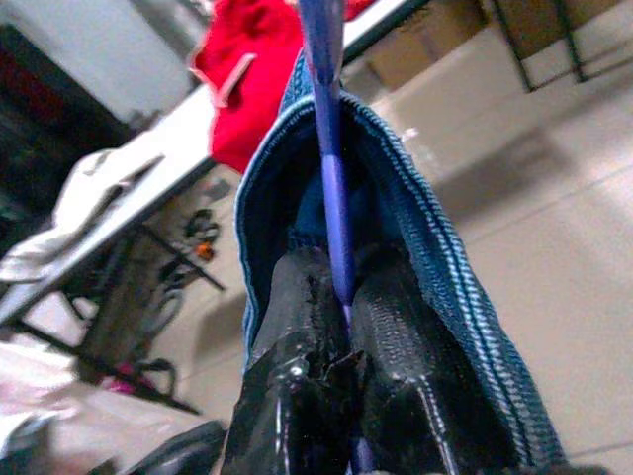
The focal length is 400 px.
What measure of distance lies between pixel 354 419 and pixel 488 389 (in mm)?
23

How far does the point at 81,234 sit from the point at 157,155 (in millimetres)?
257

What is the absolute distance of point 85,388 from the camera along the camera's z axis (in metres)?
1.025

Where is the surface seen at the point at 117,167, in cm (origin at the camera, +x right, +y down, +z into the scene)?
(-52.4, -17.2, 103.2)

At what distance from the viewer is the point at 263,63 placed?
0.657 metres

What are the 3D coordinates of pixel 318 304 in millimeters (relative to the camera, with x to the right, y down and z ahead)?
(0, 13, 71)

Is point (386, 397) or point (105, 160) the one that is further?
point (105, 160)

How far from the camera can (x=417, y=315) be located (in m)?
0.064

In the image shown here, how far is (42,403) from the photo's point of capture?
949 mm

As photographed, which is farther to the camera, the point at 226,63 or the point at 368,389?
the point at 226,63

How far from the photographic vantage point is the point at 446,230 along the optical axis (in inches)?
3.26

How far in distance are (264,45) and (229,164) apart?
0.701ft

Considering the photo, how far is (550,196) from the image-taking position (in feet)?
3.307

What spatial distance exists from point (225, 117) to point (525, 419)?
715 millimetres

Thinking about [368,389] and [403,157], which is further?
[403,157]

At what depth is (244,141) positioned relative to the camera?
648mm

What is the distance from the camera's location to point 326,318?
69 mm

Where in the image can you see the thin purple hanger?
[332, 149]
